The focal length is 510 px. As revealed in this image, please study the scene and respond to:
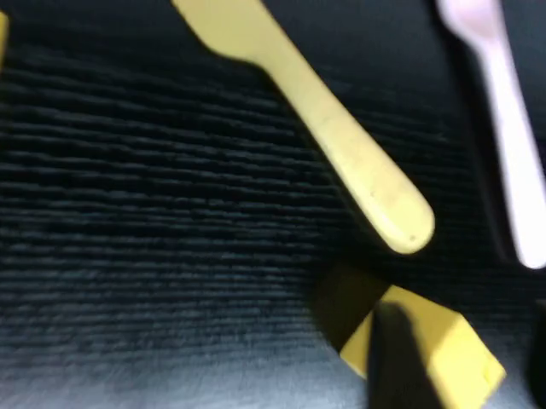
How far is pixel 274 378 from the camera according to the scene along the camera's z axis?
185 millimetres

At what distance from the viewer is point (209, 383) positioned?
0.572 feet

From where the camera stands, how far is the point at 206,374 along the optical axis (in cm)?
17.4

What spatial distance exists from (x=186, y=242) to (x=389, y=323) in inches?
3.28

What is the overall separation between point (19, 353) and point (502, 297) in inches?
7.84

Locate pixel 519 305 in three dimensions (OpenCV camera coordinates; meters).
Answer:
(0.117, 0.044, 0.244)

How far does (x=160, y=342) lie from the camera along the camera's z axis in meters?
0.169

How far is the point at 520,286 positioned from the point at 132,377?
0.177m

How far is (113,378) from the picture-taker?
6.31 inches

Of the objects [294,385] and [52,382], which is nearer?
[52,382]

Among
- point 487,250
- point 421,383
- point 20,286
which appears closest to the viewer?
point 421,383

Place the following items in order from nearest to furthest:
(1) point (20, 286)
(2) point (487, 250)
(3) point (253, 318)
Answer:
1. (1) point (20, 286)
2. (3) point (253, 318)
3. (2) point (487, 250)

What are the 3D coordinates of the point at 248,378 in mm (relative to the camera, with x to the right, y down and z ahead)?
(-7, 58, 181)

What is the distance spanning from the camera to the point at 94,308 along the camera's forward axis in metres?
0.156

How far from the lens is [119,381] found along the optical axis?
0.529ft

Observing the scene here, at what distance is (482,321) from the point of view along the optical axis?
0.234 meters

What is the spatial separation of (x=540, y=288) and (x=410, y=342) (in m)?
0.187

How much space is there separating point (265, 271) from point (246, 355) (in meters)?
0.030

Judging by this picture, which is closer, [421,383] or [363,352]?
[421,383]

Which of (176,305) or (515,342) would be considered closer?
(176,305)

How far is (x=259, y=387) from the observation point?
0.183 m

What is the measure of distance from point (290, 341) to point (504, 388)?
0.406 ft

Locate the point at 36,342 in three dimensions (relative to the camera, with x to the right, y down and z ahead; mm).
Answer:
(-68, 38, 151)
